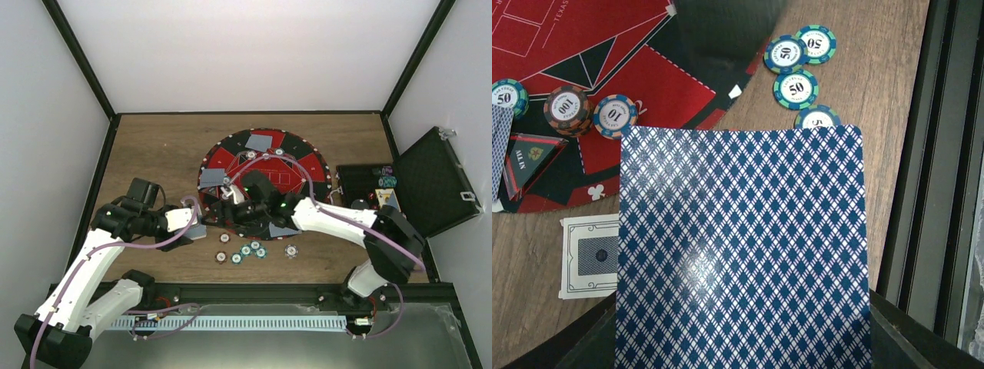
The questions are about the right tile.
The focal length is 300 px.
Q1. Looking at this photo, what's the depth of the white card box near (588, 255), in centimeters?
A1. 24 centimeters.

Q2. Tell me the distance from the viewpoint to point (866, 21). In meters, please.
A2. 0.28 meters.

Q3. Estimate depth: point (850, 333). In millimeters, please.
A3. 70 millimeters.

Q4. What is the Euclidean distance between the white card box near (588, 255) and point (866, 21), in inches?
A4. 13 inches.

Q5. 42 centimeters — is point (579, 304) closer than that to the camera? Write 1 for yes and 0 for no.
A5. 1

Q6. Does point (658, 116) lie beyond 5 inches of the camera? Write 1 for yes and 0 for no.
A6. 1

